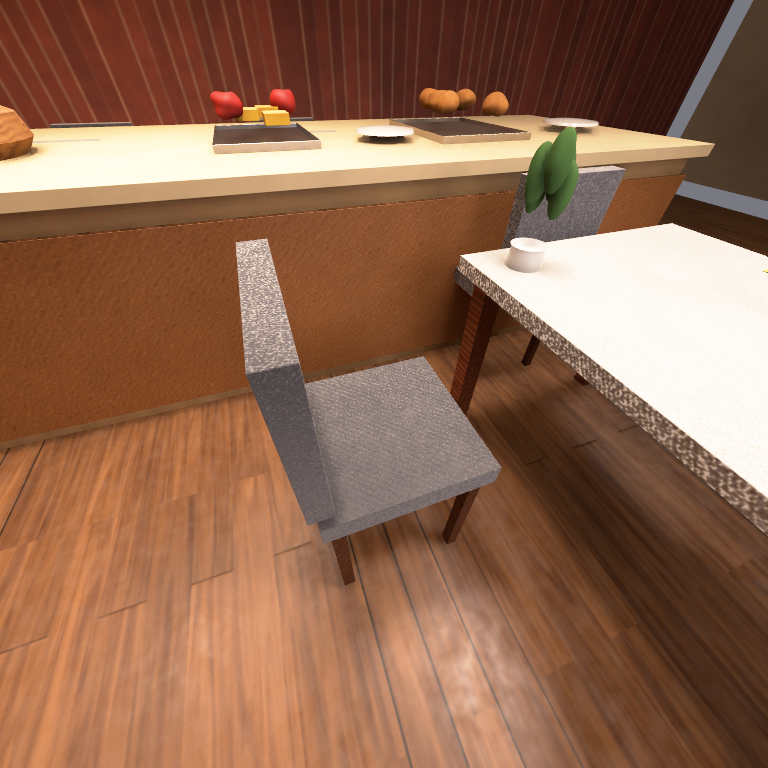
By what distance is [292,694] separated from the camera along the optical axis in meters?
0.849

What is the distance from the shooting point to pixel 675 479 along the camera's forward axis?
51.50 inches

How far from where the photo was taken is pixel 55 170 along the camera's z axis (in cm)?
102.0

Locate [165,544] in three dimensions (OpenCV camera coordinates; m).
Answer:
(-0.768, 0.564, 1.112)

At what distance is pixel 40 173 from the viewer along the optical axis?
0.990 metres

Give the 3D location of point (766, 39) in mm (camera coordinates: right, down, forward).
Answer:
(4688, -4223, 3878)

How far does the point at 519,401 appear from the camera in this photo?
1.609 metres

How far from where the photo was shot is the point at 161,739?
790mm

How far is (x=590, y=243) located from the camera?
1096 millimetres

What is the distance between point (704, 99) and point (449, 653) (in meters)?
7.443

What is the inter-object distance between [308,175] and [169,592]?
4.679 feet

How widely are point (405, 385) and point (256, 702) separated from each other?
0.937 meters

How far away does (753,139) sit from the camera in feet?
13.661

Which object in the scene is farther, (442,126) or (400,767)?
(442,126)

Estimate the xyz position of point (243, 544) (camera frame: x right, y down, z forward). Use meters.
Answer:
(-0.495, 0.565, 1.115)

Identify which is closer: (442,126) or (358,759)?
(358,759)

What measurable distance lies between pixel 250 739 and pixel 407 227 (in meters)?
1.682

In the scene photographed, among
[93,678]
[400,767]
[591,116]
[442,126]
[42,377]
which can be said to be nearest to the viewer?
[400,767]

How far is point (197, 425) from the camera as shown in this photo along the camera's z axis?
148.2cm

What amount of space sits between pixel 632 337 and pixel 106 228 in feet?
4.975

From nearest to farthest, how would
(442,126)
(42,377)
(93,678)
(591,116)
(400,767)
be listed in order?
(400,767)
(93,678)
(42,377)
(442,126)
(591,116)

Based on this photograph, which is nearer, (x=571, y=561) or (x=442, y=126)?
(x=571, y=561)

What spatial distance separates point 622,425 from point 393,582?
4.206ft
